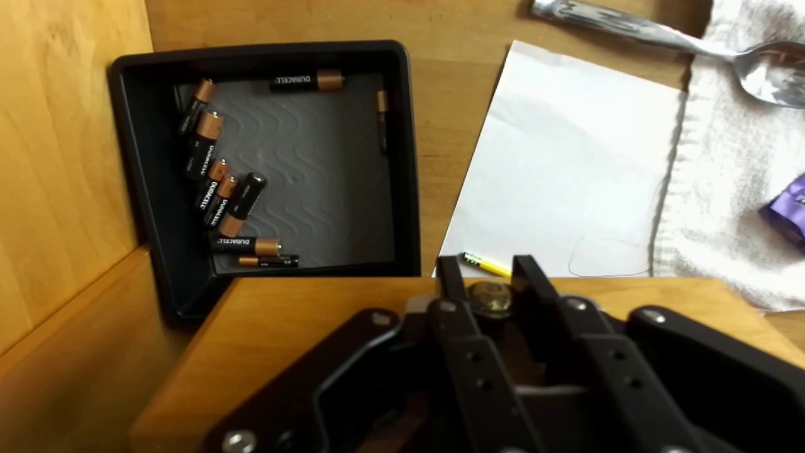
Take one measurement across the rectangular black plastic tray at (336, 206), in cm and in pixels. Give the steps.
Real size ≈ 17.0 cm
Edge pixels: (134, 190), (415, 164)
Size in the image = √((415 − 134)² + (190 − 164)²) = 282 px
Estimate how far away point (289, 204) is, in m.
0.329
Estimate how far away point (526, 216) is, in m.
0.352
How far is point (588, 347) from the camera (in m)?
0.101
